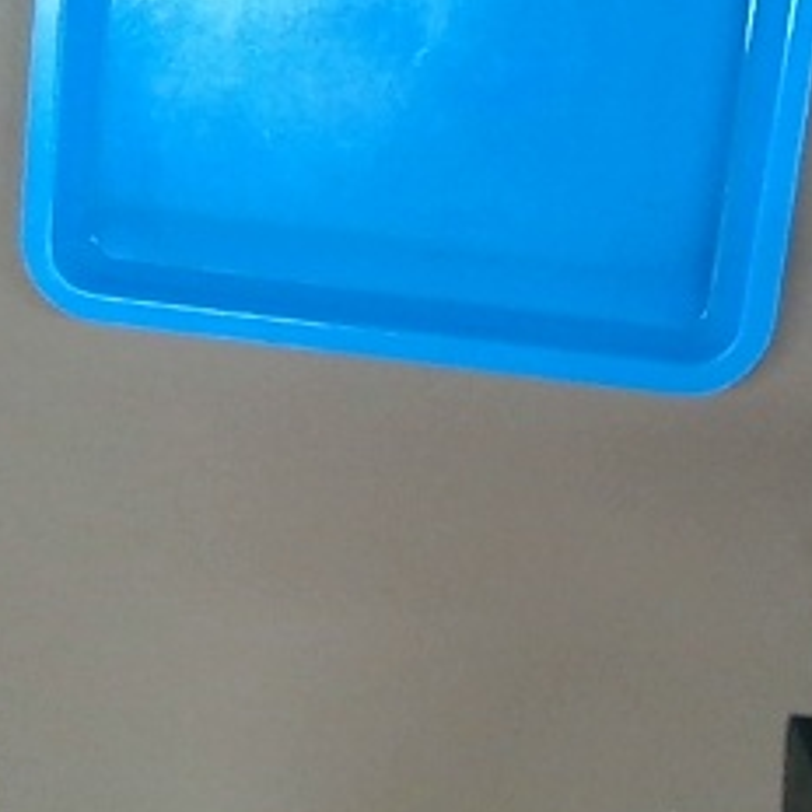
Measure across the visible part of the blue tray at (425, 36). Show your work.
Real size ≈ 33.3 cm
Opposite edges: (35, 0), (810, 93)
Size in pixels = √((810 - 35)² + (93 - 0)²) = 781 px
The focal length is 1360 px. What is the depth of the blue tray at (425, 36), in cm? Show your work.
Distance = focal length × real size / size in pixels = 1360 × 33.3 / 781 = 58.0 cm
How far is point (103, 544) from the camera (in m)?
0.650
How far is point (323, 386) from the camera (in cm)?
63.3
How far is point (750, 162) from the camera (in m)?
0.586
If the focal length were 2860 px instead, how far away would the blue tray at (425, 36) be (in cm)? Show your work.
Distance = focal length × real size / size in pixels = 2860 × 33.3 / 781 = 121.9 cm
